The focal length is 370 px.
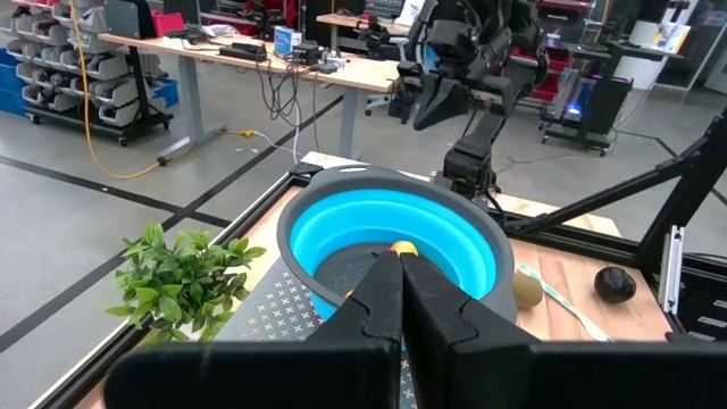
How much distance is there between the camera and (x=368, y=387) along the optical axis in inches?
1.39

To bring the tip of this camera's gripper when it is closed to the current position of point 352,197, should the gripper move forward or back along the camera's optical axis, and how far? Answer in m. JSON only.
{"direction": "forward", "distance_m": 0.281}

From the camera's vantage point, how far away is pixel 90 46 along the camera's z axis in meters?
2.384

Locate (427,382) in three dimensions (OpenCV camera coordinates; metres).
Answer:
(0.013, 0.036, 0.075)

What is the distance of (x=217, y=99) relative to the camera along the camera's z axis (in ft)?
12.137

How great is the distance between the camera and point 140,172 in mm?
2453

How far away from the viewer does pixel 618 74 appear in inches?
139.37

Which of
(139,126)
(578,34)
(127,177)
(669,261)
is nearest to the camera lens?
(669,261)

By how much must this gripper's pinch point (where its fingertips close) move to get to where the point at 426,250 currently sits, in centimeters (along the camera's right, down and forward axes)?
(5.4, 2.6, 28.3)

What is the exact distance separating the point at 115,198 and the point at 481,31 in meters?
2.369

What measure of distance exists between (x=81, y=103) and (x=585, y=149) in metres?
4.441

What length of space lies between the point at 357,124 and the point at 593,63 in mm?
2330

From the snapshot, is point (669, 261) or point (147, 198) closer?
point (669, 261)

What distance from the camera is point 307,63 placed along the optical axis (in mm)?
2106

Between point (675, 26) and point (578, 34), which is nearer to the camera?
point (675, 26)

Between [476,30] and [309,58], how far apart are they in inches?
71.19

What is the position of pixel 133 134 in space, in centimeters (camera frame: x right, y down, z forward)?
(-177.9, -56.0, 278.1)

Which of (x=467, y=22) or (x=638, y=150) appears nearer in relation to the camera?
(x=467, y=22)

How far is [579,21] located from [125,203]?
4.274 m

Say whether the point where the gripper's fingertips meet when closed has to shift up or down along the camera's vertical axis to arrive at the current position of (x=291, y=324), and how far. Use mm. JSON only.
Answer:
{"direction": "down", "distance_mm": 83}

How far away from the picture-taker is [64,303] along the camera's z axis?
152.4 centimetres

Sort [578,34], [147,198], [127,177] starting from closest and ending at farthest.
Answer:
[147,198] → [127,177] → [578,34]

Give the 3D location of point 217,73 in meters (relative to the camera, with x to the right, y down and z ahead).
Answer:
(-1.804, -1.629, 4.423)

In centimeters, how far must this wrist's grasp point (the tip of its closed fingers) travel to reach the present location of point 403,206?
29.2

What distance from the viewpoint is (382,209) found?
40.0cm

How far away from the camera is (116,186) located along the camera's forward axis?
2.281m

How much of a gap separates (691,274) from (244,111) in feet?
11.526
